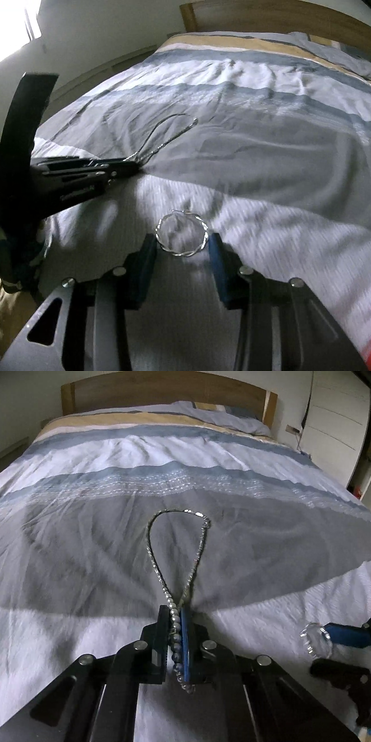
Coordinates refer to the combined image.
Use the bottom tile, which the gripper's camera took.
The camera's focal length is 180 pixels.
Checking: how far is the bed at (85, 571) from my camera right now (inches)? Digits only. 4.9
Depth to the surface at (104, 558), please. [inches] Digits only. 5.4
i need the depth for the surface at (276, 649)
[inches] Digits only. 4.0
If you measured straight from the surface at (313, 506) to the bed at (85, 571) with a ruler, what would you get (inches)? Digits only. 15.4
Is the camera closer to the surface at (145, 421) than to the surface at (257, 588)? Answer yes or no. No
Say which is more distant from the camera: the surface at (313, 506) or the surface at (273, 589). surface at (313, 506)
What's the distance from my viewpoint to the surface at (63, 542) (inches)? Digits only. 5.5
